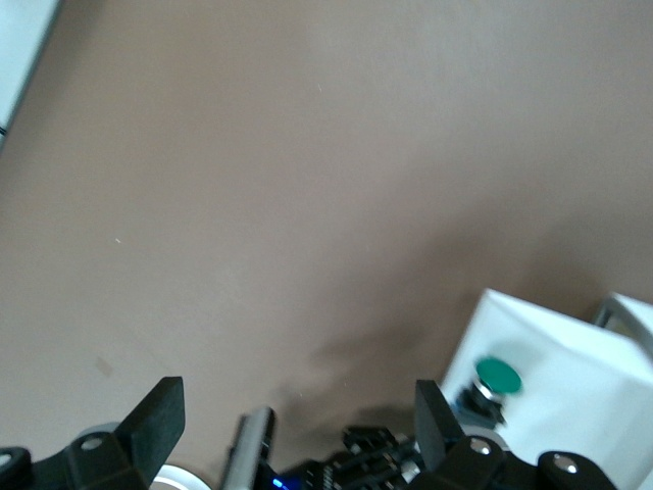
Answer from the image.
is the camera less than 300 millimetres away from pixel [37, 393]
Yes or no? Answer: No.
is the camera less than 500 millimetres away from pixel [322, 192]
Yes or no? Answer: Yes.
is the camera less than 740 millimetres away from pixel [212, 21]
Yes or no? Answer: Yes.
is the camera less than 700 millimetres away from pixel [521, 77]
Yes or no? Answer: Yes.
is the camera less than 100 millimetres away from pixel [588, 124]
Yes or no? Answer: No.
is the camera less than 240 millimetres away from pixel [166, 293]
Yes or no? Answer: No.
